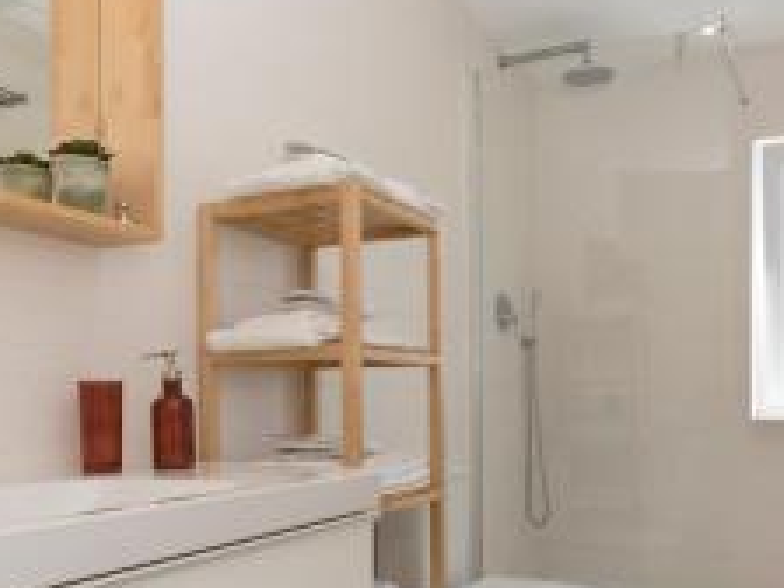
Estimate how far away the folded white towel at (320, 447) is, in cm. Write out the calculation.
Edge pixels: (272, 449), (380, 449)
Real span ≈ 22.8 cm
Span in pixels = 380 - 272 = 108 px
Focal length ≈ 800 px
Distance = focal length * real span / span in pixels = 800 * 22.8 / 108 = 168.9 cm
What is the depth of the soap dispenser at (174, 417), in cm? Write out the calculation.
Edge pixels: (169, 348), (176, 470)
Real span ≈ 21.9 cm
Span in pixels = sqrt((176 - 169)^2 + (470 - 348)^2) = 122 px
Distance = focal length * real span / span in pixels = 800 * 21.9 / 122 = 143.6 cm
